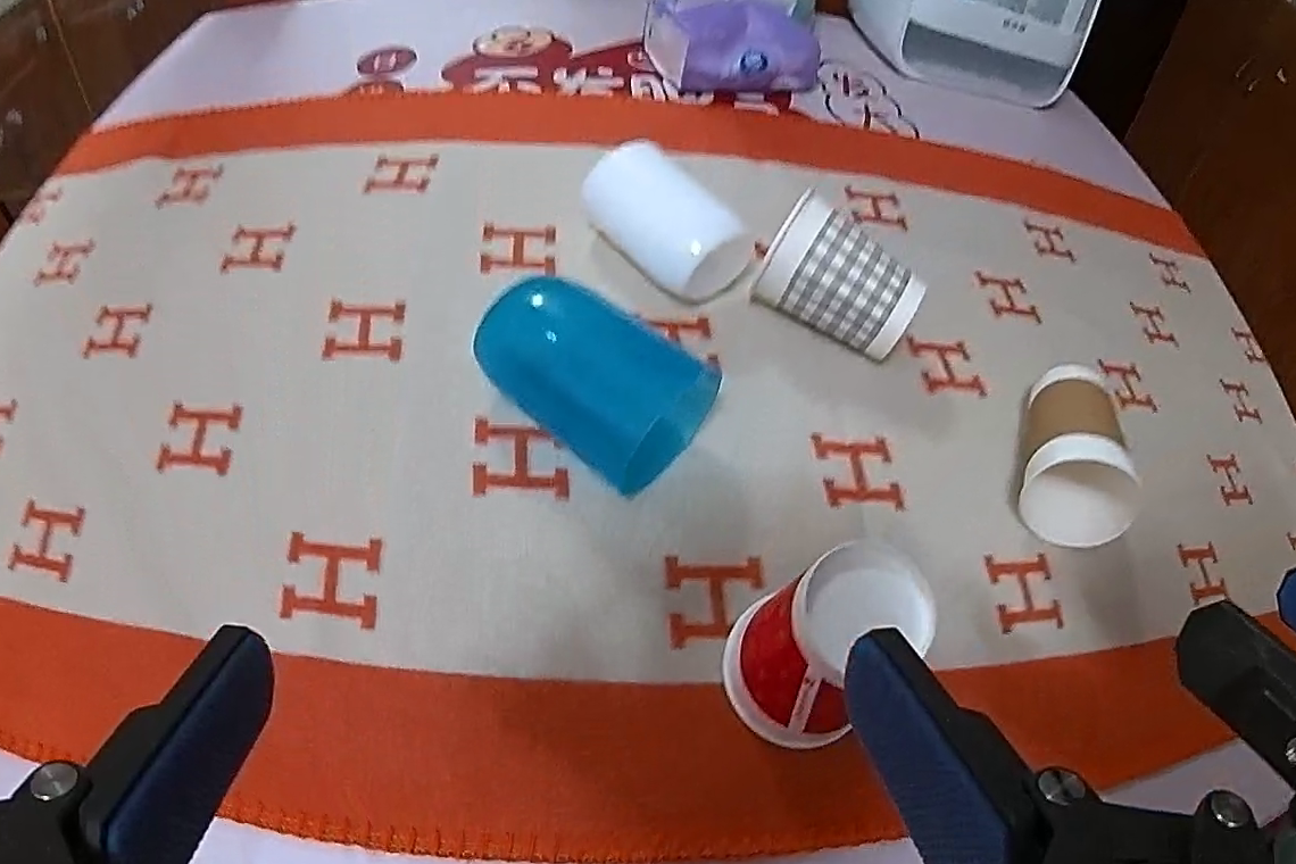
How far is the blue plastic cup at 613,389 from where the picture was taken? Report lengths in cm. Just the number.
28.6
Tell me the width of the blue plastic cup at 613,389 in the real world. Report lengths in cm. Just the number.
6.2
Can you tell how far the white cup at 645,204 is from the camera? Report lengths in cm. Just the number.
36.5
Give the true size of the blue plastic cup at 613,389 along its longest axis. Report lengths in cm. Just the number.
11.2
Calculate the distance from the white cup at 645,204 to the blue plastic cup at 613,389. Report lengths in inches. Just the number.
5.3
